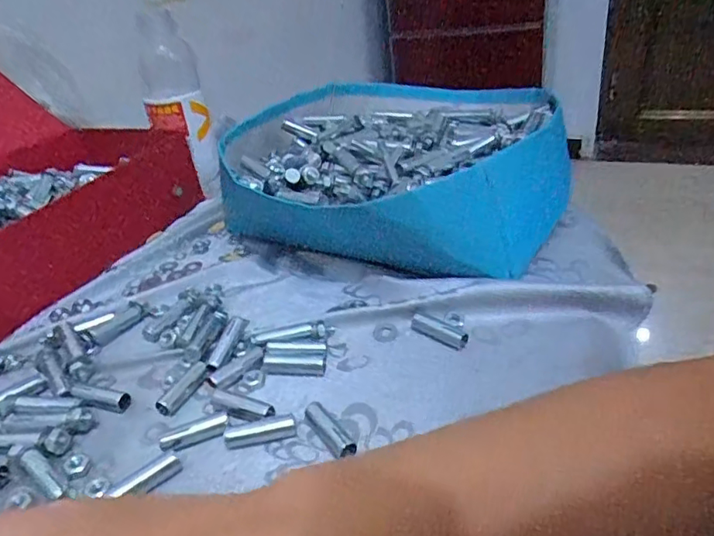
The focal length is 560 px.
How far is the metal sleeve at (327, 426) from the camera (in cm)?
30.8
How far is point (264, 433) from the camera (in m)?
0.307
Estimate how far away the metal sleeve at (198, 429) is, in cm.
31.4
